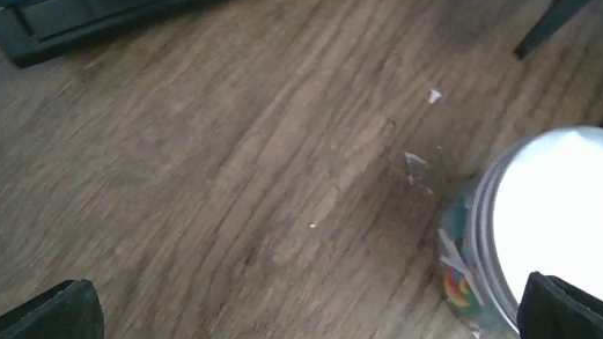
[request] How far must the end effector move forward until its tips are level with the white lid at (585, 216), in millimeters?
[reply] Around 55 mm.
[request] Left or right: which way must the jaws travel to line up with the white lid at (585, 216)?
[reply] Right.
